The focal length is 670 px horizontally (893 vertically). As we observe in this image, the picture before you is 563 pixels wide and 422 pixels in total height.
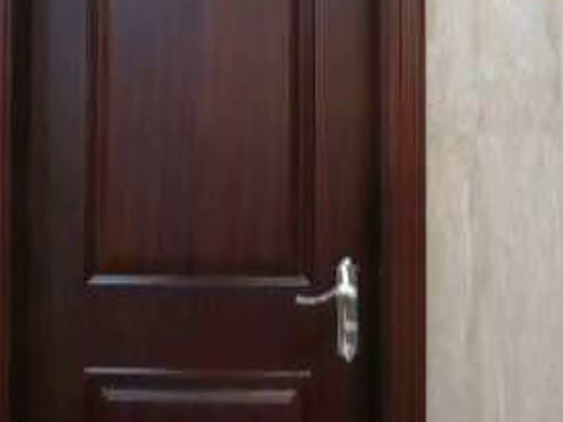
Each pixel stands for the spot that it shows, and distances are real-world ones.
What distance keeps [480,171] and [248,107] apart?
0.449 metres

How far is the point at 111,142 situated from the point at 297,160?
37.8 centimetres

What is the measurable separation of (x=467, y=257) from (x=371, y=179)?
0.715 ft

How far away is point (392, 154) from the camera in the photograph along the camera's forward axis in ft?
4.093

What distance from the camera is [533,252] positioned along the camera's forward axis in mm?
1264

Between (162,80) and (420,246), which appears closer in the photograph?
(420,246)

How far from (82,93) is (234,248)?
0.391 m

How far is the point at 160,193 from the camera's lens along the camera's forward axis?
1328 millimetres

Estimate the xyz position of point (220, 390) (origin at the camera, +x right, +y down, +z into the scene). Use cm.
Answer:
(-12.3, 26.8, 130.3)

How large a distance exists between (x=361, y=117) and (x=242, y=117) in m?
0.237

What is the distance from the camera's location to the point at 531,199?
50.06 inches

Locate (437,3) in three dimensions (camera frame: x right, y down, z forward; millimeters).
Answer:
(284, -287, 1292)

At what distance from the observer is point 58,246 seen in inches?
51.33

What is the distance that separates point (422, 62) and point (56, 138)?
0.721m

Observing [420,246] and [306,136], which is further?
[306,136]

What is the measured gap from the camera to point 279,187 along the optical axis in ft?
4.402

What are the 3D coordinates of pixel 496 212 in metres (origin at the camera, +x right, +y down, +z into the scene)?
(0.390, 0.004, 1.266)

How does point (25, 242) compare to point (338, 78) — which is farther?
point (338, 78)

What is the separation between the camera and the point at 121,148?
1.330m

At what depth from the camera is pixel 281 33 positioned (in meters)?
1.366

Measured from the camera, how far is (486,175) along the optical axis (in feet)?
4.168
